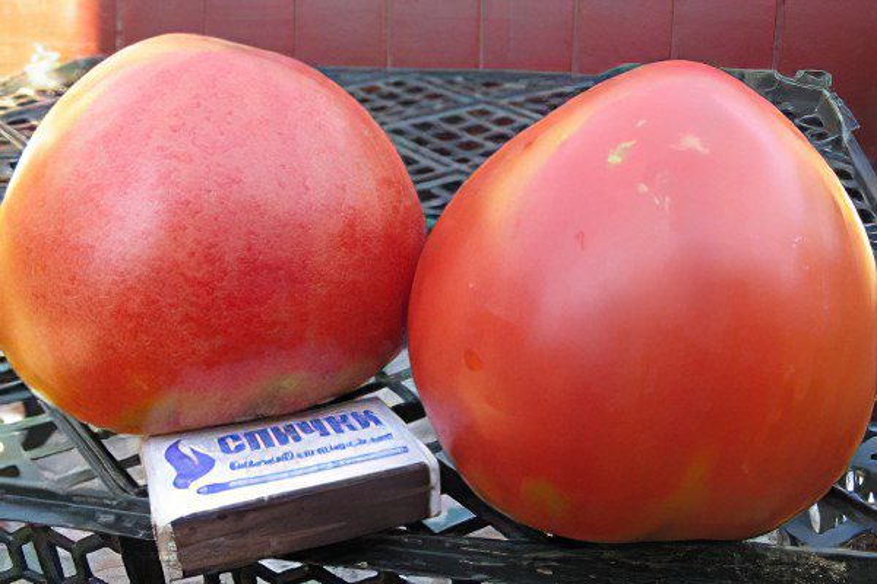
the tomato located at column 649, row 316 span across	92 mm
